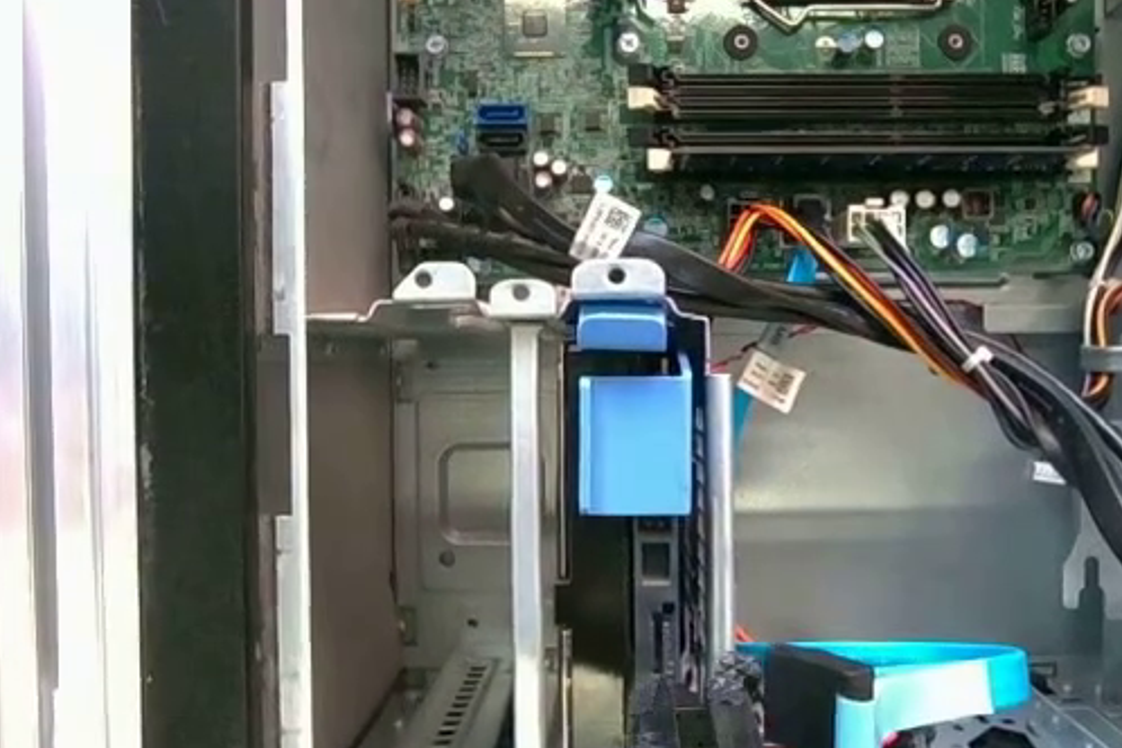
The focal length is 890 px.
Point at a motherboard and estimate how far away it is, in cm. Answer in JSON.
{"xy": [688, 14], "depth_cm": 30.6}
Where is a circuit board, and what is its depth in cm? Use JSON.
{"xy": [496, 14], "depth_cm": 30.5}
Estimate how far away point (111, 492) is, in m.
0.321
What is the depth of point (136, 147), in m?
0.147
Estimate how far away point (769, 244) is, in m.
0.292
